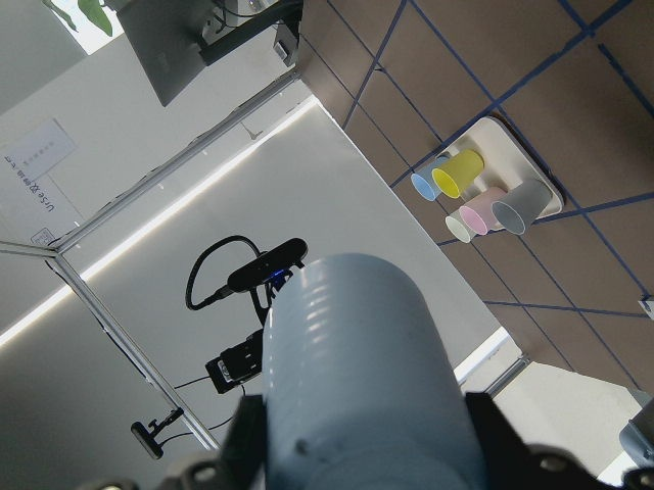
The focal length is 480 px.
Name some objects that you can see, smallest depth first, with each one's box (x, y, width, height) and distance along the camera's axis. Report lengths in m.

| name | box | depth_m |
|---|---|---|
| white plastic cup | [262, 254, 224, 236] | 0.118 |
| white plastic cup | [492, 179, 60, 56] | 0.830 |
| beige tray | [443, 116, 121, 101] | 0.902 |
| yellow plastic cup | [432, 149, 52, 49] | 0.948 |
| pink plastic cup | [460, 187, 46, 48] | 0.955 |
| white plastic cup | [446, 209, 31, 34] | 1.067 |
| black monitor | [116, 0, 186, 106] | 1.169 |

